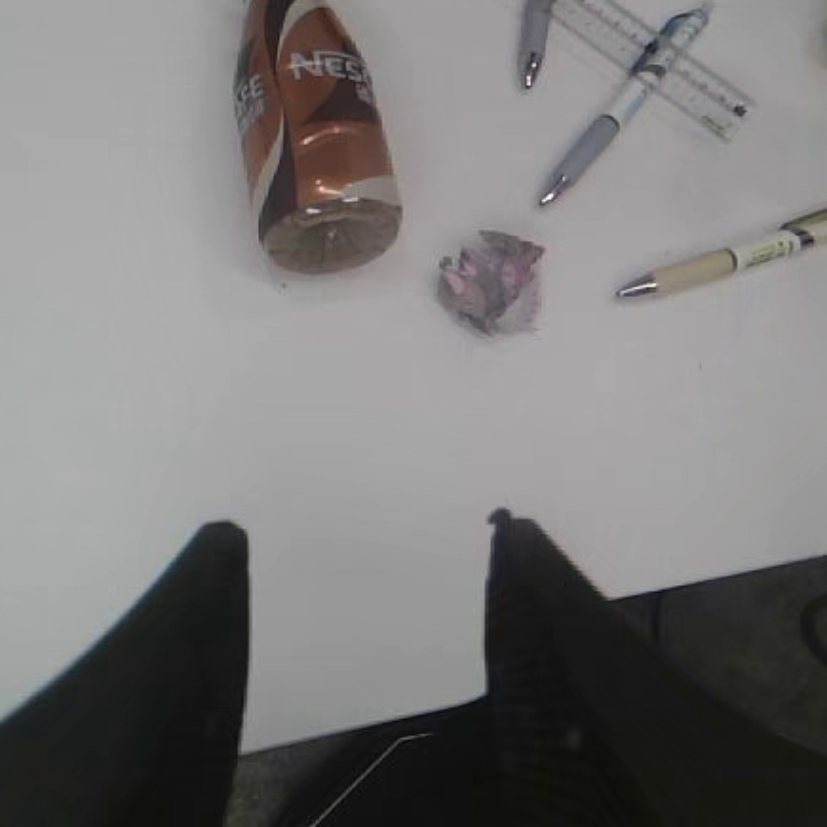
* **the coffee @ x=314, y=116 position wrt fingertips (metres; use signs: + is right and up and forward):** (-0.018, +0.025, +0.255)
